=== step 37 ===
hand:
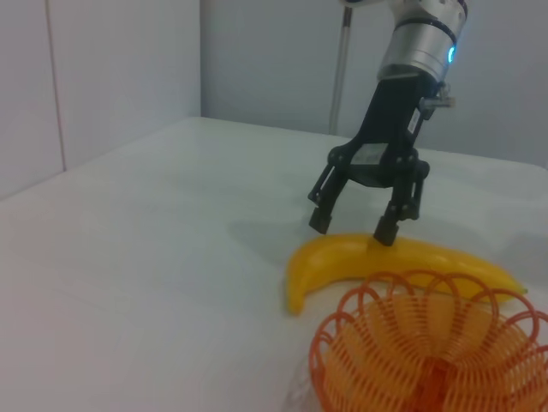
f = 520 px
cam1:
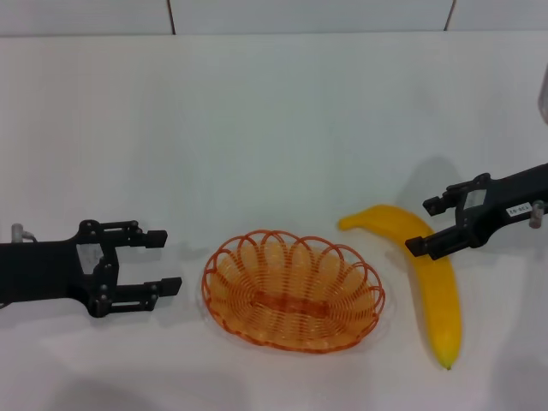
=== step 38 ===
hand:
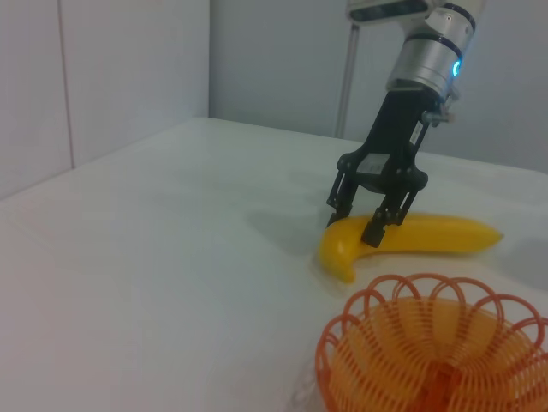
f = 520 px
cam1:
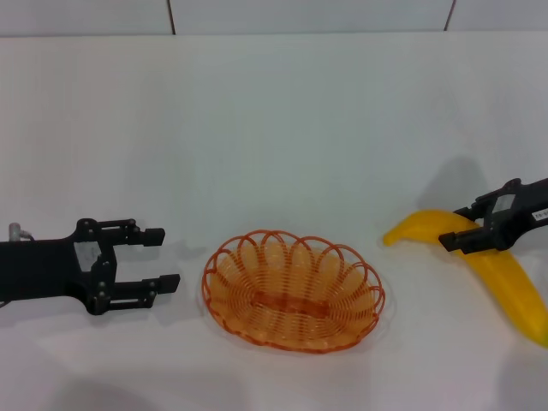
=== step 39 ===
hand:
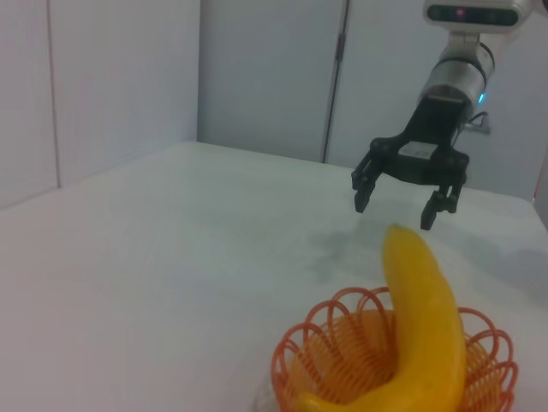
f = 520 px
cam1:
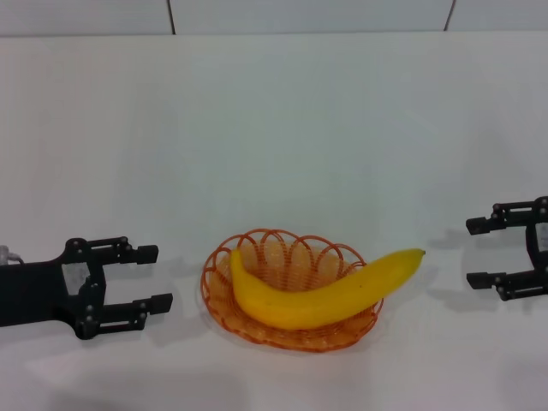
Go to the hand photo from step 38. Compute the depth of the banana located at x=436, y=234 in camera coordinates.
By my estimate, the banana located at x=436, y=234 is 47.2 cm from the camera.

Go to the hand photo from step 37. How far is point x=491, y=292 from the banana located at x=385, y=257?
The banana located at x=385, y=257 lies at a distance from point x=491, y=292 of about 9.3 cm.

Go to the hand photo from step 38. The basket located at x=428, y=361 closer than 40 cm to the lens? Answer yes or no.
yes

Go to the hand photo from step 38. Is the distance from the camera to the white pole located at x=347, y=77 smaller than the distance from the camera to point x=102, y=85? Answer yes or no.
no

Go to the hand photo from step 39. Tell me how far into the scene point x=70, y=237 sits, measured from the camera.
The estimated depth of point x=70, y=237 from the camera is 51.3 cm.

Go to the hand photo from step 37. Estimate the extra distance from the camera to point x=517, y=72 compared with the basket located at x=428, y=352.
With the basket located at x=428, y=352 set to zero depth, point x=517, y=72 sits at 43.7 cm.

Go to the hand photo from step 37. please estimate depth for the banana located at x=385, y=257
From the lens, the banana located at x=385, y=257 is about 41.5 cm away.

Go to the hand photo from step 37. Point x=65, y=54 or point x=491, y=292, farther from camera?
Measured from the camera, the farther of point x=65, y=54 and point x=491, y=292 is point x=65, y=54.

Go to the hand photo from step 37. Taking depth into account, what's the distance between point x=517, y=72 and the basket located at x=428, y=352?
Straight-line distance, point x=517, y=72 to the basket located at x=428, y=352: 58.3 cm.

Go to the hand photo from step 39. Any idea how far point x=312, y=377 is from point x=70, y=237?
Straight-line distance, point x=312, y=377 to point x=70, y=237: 30.9 cm.

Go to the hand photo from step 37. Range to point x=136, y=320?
The camera is separated from point x=136, y=320 by 36.3 cm.

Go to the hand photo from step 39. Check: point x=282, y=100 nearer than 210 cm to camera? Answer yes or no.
yes

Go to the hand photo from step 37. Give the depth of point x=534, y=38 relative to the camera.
The camera sees point x=534, y=38 at a depth of 74.2 cm.

